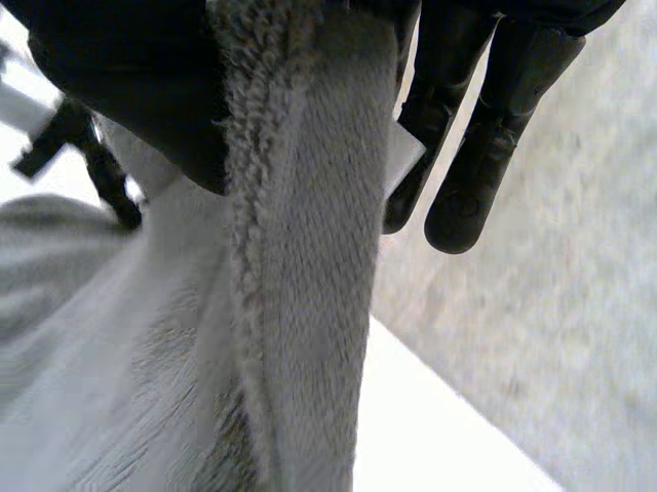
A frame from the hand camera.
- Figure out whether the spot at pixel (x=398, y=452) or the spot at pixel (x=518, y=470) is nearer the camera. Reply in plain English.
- Should be the spot at pixel (x=398, y=452).
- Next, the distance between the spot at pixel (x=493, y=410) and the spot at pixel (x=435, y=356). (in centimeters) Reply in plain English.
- Straight line: 11.8 cm.
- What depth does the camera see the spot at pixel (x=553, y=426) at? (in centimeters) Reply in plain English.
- About 57.2 cm from the camera.
